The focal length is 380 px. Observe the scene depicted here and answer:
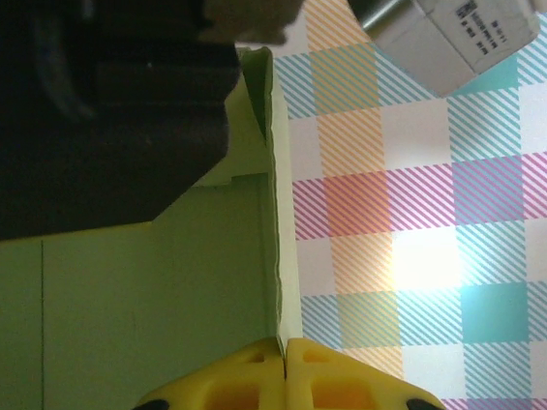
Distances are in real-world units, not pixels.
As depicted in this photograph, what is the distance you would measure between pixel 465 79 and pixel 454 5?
0.084 feet

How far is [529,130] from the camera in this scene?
49.3cm

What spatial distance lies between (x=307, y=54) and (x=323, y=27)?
41 millimetres

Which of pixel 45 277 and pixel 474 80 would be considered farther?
pixel 474 80

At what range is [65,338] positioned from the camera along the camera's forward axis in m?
0.14

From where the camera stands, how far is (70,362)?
0.14 metres

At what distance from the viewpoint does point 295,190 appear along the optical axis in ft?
1.83

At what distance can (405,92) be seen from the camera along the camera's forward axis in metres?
0.52

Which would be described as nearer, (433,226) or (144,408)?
(144,408)

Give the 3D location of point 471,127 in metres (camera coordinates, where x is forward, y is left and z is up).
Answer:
(0.505, -0.266, 0.104)

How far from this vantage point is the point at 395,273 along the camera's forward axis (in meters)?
0.55

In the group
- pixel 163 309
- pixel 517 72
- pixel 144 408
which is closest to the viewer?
pixel 144 408

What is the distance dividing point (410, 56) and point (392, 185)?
482 mm

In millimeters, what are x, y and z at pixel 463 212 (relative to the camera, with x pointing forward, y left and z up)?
(520, -263, -10)

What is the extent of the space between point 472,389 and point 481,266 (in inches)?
7.44

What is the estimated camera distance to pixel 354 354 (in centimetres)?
57.3

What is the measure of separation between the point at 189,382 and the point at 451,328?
56.6cm

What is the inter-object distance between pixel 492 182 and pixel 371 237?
17.8 centimetres

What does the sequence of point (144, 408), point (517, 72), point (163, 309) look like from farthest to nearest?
1. point (517, 72)
2. point (163, 309)
3. point (144, 408)

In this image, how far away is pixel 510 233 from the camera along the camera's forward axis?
1.679 ft

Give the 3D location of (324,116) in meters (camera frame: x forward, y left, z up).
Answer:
(0.538, -0.072, 0.124)

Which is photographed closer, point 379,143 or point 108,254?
point 108,254

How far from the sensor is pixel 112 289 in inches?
5.45
